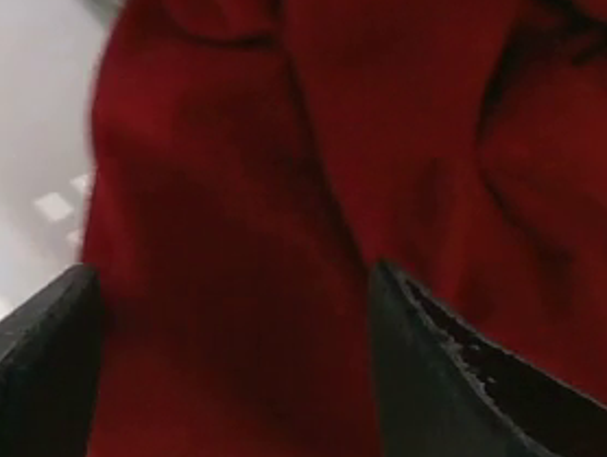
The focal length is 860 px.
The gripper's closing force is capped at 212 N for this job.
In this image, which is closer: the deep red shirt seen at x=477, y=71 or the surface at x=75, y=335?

The surface at x=75, y=335 is closer to the camera.

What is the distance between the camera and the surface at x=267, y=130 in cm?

About 15.3 cm.

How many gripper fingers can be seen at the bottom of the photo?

Two gripper fingers

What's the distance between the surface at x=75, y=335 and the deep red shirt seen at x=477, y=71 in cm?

Straight line: 7.9 cm.

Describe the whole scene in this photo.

A deep red piece of fabric with soft folds fills most of the view. Two dark gripper fingers reach in from the bottom edge, and a blurry whitish surface with a few small pale patches shows on the left.

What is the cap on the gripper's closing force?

The closing force is capped at 212 N.

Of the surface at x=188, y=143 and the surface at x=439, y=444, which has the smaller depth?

The surface at x=439, y=444 is the nearer one.

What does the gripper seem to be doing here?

Handling a piece of cloth

